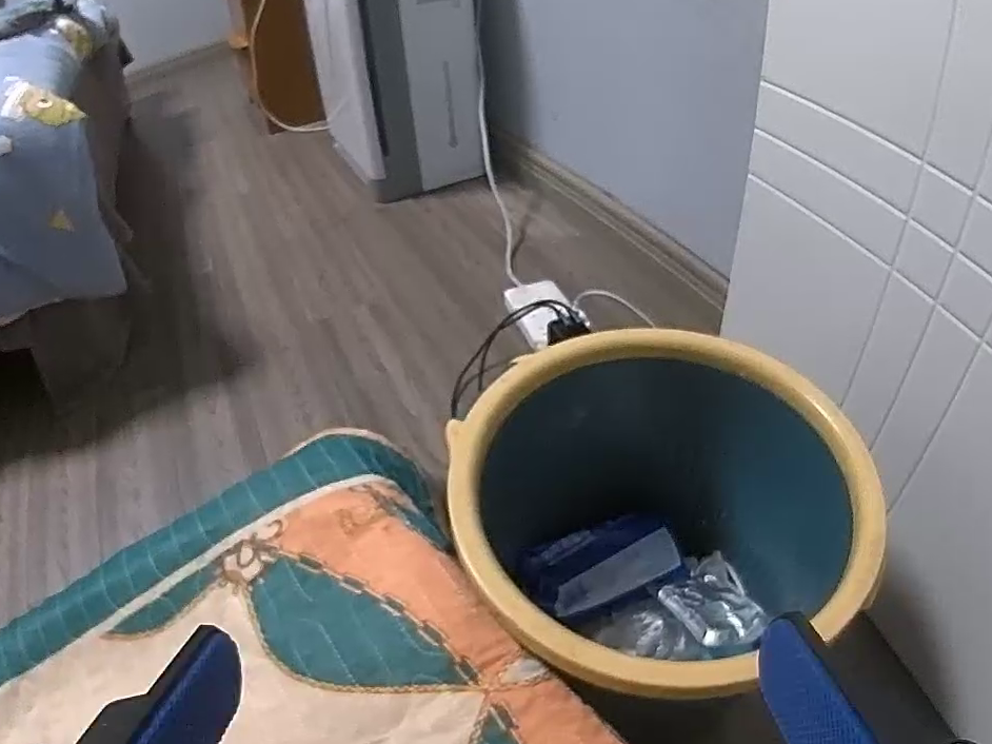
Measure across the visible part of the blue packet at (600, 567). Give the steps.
Actual size ≈ 6.7 cm
Edges: (585, 529), (616, 607)
Size in the image = √((616 - 585)² + (607 - 529)²) = 84 px
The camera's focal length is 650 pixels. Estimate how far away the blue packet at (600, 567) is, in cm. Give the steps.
Depth = focal length · actual size / size in the image = 650 · 6.7 / 84 = 51.8 cm
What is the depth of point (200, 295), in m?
1.011
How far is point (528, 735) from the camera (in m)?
0.287
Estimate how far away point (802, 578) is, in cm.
42.6
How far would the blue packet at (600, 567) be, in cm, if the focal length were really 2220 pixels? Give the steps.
Depth = focal length · actual size / size in the image = 2220 · 6.7 / 84 = 177.1 cm
